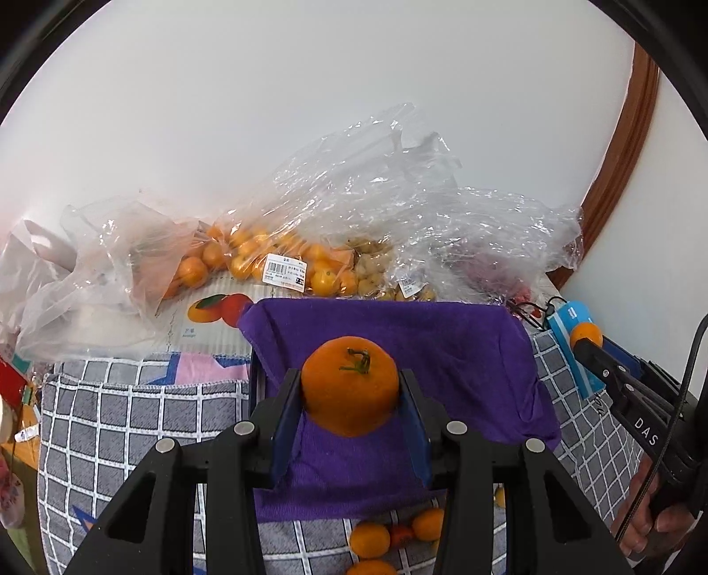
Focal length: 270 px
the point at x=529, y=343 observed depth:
30.7 centimetres
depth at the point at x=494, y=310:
33.4 centimetres
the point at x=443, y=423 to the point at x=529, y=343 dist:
31.4 centimetres
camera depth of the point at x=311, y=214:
30.5 centimetres
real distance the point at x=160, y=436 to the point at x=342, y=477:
17.3 centimetres
